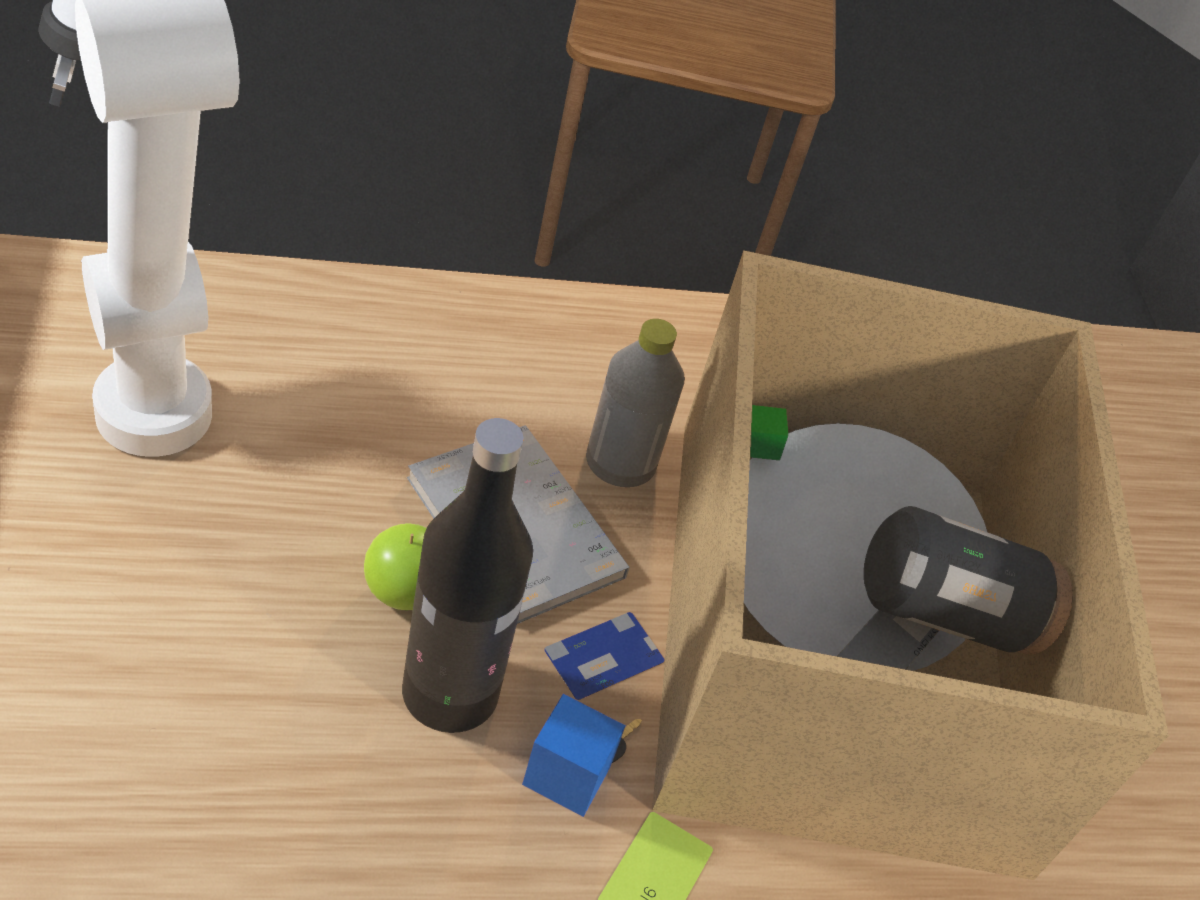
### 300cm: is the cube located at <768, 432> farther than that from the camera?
nope

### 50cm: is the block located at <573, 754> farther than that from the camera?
yep

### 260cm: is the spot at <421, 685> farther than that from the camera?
nope

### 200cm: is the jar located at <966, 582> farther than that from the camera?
nope

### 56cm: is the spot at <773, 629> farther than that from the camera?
yep

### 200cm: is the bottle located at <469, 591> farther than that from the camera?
nope

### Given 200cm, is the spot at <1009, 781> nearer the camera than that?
yep

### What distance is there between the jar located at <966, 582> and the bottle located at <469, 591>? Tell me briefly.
The Euclidean distance from the jar located at <966, 582> to the bottle located at <469, 591> measures 37.2cm.

